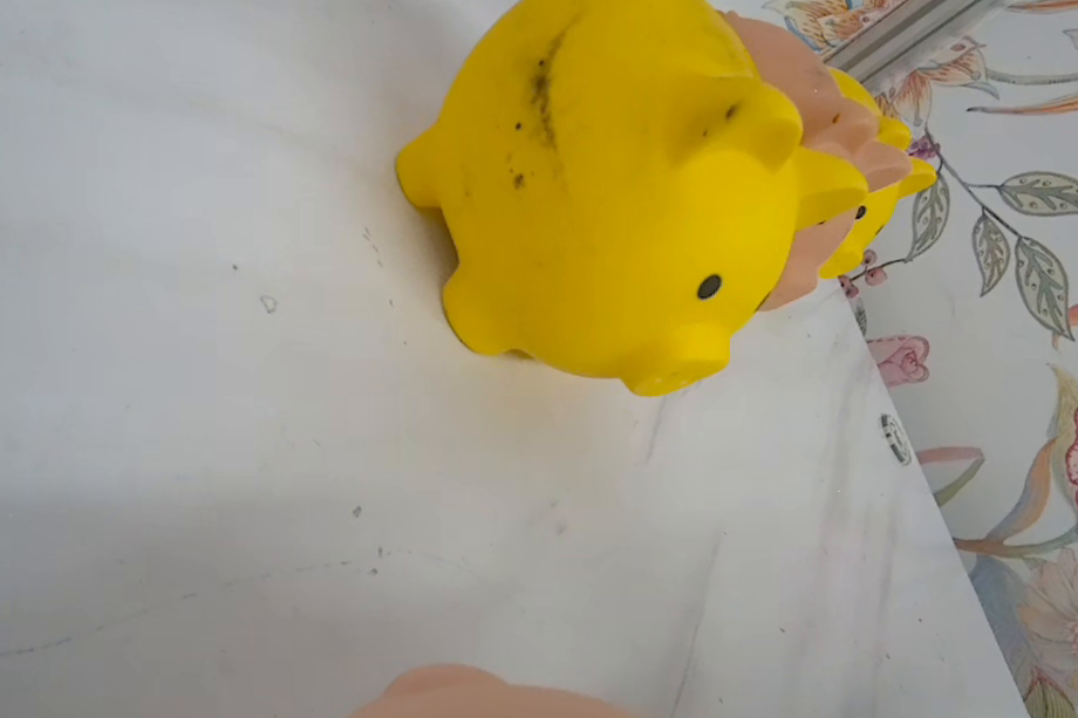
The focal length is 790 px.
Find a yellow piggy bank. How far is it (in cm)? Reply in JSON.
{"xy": [622, 180], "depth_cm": 19.4}
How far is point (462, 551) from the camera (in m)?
0.21
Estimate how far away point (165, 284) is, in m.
0.17
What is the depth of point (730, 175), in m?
0.19
